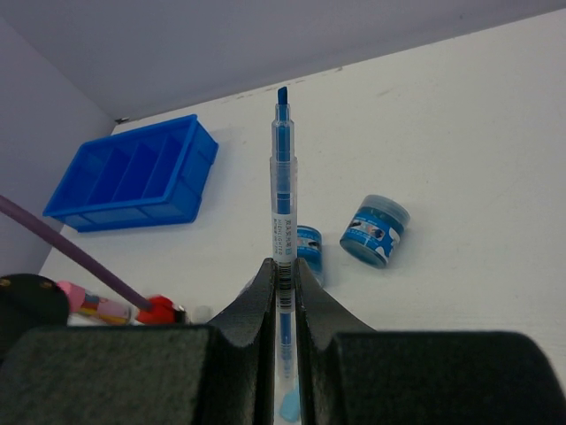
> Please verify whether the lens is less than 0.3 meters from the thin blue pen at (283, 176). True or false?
True.
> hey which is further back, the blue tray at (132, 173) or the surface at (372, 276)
The blue tray at (132, 173).
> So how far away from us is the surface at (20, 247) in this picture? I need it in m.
0.770 meters.
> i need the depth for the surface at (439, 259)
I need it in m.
0.423 meters.
